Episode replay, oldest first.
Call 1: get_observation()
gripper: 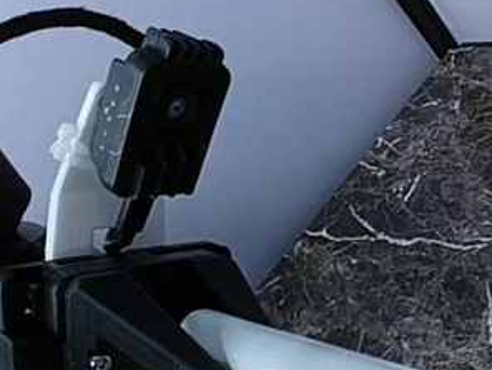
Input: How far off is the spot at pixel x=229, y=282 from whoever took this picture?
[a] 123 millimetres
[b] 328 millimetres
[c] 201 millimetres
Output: [c]
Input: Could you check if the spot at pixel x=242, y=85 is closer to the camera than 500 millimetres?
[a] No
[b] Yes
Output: [a]
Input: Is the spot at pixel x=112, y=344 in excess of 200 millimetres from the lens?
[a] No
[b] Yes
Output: [a]
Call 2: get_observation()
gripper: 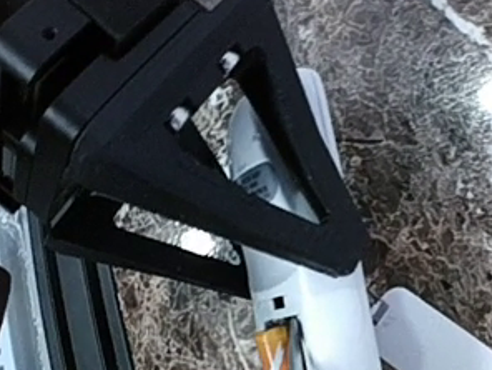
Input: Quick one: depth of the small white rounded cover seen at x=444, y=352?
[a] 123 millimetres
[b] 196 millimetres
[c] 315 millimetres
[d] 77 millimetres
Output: [b]
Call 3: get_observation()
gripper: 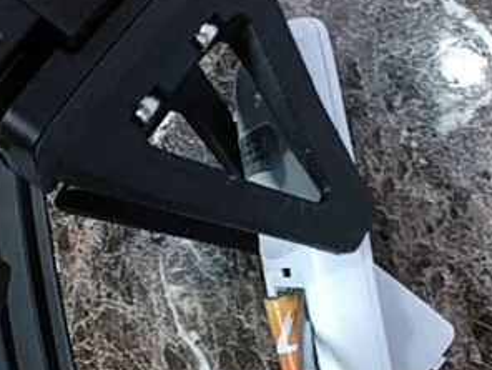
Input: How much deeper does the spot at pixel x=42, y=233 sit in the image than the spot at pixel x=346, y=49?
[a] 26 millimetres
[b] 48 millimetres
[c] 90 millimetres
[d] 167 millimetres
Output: [b]
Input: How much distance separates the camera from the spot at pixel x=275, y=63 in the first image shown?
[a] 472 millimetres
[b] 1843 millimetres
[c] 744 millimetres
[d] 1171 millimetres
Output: [c]
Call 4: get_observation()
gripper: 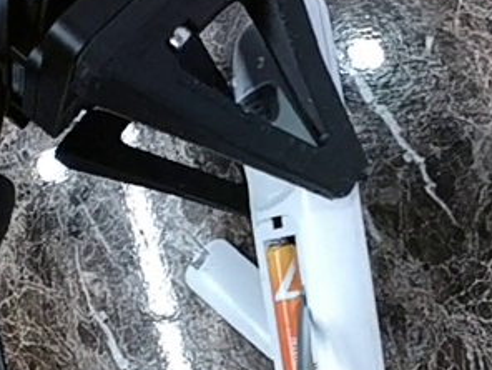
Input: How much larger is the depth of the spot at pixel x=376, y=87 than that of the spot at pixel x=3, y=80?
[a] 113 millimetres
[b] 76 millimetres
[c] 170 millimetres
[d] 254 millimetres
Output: [a]
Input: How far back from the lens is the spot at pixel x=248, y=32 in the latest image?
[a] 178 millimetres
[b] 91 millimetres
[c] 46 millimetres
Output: [a]
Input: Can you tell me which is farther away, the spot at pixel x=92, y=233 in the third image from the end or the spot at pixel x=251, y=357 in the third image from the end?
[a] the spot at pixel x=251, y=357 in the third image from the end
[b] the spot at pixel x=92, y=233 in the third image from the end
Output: [a]
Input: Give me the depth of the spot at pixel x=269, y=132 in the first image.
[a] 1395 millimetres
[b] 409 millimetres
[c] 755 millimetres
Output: [c]
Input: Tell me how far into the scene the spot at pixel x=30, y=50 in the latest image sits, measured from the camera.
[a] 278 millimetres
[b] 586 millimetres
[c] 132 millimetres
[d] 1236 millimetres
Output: [c]
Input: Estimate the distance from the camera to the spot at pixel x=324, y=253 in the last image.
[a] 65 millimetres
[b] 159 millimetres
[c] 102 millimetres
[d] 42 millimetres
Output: [b]
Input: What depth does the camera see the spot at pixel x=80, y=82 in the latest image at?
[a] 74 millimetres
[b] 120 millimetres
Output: [b]
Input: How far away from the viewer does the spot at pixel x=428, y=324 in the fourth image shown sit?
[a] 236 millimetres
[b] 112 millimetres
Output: [a]
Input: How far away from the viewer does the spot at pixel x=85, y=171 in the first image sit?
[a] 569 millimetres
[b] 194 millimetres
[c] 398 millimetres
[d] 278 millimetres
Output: [b]
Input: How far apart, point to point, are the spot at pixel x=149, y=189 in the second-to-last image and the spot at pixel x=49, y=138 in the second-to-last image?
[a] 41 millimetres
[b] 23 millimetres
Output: [b]
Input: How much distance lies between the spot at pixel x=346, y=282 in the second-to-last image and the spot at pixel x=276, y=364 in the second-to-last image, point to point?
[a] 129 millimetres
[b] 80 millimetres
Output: [b]
